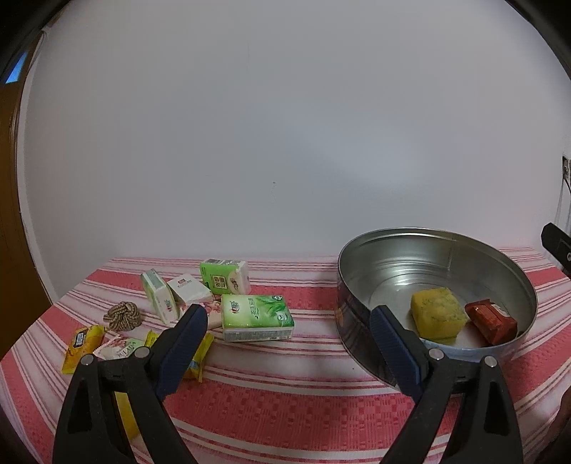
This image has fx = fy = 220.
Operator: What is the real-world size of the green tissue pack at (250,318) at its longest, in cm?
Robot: 6.9 cm
